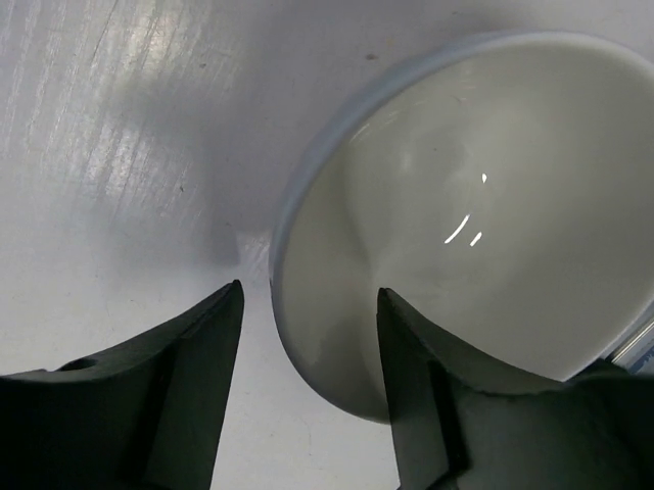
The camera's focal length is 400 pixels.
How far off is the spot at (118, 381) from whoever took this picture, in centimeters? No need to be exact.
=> 6 cm
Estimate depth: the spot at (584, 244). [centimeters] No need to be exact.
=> 13 cm
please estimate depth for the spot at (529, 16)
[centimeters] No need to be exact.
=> 14 cm
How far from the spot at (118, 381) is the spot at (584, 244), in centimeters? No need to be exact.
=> 14 cm
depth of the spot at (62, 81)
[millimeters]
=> 119 mm
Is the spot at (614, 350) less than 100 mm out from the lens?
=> No
